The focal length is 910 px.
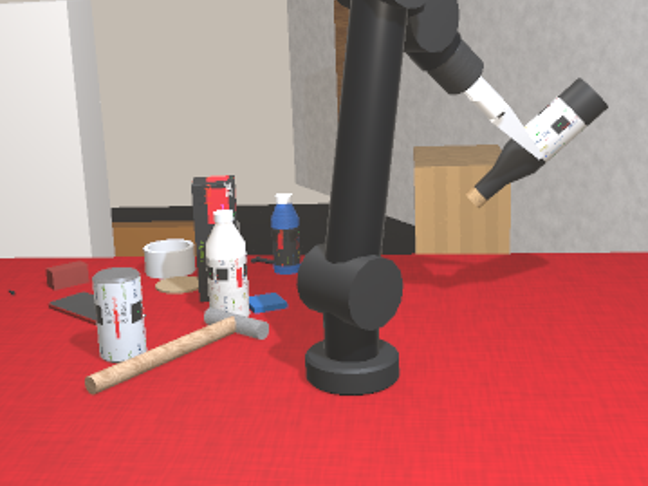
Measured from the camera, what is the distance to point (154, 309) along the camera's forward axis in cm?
146.9

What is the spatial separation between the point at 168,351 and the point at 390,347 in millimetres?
303

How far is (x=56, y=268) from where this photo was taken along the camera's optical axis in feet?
5.238

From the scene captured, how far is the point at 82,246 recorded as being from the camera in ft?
8.980

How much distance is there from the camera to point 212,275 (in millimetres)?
1394

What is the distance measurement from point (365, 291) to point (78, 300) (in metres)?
0.603

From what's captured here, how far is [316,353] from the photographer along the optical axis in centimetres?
118.4

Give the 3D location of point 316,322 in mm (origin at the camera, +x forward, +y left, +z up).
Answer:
(1390, 12, -120)

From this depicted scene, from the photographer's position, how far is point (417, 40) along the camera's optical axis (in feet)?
3.822

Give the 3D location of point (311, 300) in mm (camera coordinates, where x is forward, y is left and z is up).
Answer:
(1158, 17, -73)

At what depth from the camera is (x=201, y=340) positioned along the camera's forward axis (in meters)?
1.290

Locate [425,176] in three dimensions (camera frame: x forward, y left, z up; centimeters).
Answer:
(295.3, -32.4, 21.5)

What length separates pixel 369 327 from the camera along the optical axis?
3.695 feet

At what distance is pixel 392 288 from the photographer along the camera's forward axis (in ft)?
3.742

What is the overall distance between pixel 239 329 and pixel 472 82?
0.485m
